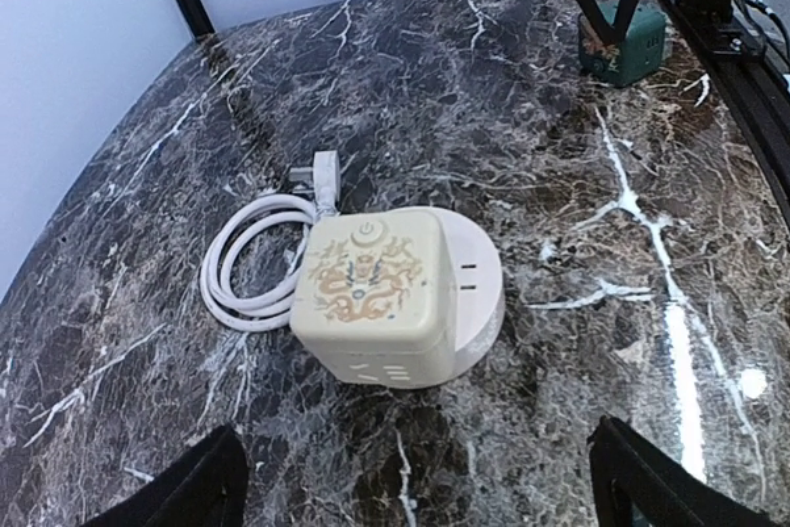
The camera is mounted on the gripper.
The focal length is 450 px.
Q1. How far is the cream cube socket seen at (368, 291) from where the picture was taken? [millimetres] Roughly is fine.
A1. 162

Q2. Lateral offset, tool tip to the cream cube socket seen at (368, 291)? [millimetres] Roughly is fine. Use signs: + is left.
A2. 18

